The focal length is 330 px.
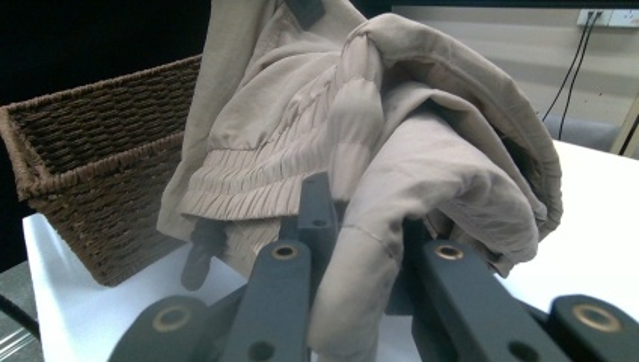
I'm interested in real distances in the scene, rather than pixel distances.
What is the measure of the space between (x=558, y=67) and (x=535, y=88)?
0.346 feet

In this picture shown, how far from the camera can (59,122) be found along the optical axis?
1.440ft

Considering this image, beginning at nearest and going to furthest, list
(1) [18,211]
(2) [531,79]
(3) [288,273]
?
(3) [288,273] → (1) [18,211] → (2) [531,79]

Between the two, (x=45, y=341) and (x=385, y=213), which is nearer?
(x=385, y=213)

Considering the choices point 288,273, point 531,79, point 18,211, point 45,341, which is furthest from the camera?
point 531,79

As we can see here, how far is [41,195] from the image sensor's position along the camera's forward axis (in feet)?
0.80

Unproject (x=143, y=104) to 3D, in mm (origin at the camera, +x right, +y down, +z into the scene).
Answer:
(-267, -115, 497)

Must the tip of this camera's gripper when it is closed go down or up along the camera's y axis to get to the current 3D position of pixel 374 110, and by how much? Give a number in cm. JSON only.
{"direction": "up", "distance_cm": 2.7}

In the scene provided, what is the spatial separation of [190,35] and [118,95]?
804 millimetres

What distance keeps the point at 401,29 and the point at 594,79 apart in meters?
1.47

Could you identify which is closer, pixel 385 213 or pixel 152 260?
pixel 385 213

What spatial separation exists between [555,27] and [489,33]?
0.23m

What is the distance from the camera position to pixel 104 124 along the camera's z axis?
47.4 cm

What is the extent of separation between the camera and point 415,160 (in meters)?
0.08

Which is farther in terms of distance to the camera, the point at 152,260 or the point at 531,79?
the point at 531,79

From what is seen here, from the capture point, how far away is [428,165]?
0.08 meters

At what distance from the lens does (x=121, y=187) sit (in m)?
0.28

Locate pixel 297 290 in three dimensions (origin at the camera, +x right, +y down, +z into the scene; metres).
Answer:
(-0.004, 0.020, 0.060)

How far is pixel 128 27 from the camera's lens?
3.371 feet

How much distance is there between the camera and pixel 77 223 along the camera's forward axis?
0.27 meters

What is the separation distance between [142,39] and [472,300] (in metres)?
1.27

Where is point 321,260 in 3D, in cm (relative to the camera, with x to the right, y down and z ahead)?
(0.1, 1.9, 7.8)

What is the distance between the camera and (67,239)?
0.27 meters

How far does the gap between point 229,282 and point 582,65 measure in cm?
143.3

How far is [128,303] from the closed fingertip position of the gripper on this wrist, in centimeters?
27.4

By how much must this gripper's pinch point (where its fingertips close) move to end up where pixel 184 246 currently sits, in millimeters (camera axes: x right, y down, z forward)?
(-150, 63, 232)

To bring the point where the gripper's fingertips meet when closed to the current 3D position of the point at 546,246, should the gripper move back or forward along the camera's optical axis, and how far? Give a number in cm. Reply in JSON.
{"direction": "forward", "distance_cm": 17.6}
